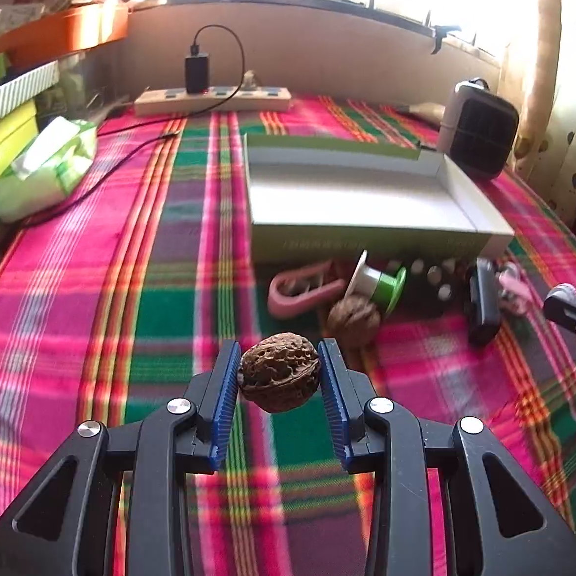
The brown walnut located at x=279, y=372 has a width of 3 cm.
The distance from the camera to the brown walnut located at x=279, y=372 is 10 cm.
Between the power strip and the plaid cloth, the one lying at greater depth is the power strip.
